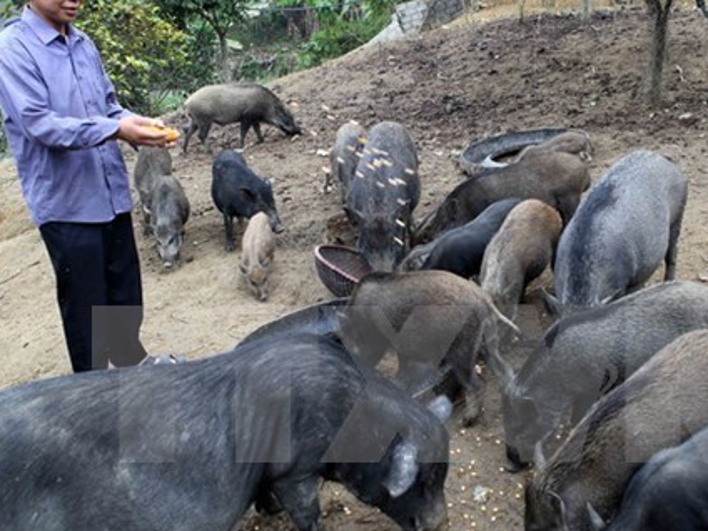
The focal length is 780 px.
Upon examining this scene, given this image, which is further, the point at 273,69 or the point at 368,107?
the point at 273,69

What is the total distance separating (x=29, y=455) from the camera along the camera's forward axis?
2.92m

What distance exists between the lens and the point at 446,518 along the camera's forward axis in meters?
3.60

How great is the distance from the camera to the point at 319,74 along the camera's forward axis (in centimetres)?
1385

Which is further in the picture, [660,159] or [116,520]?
[660,159]

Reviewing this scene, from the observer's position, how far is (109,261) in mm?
4622

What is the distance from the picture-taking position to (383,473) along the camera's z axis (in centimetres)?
347

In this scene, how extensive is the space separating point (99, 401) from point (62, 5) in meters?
2.06

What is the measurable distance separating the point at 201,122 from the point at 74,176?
708 cm

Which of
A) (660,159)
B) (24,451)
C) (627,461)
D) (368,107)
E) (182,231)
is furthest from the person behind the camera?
(368,107)

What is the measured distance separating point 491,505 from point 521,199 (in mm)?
3119

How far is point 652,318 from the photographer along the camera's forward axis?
4.25m

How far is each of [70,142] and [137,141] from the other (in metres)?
0.30

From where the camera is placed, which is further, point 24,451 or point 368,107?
point 368,107

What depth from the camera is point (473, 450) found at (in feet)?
14.0

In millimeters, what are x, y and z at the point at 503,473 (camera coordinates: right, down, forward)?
(788, 1094, 4070)

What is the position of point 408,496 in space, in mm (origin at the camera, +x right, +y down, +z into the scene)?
(248, 1045, 3536)

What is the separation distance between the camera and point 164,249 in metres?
7.57

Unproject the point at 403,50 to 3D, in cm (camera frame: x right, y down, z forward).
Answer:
(87, -377, 1360)

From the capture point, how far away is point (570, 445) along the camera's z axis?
11.5ft

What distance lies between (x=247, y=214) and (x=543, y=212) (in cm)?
325

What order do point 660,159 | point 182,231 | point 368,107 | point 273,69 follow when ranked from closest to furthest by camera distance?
point 660,159 → point 182,231 → point 368,107 → point 273,69

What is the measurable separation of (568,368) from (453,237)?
182 cm
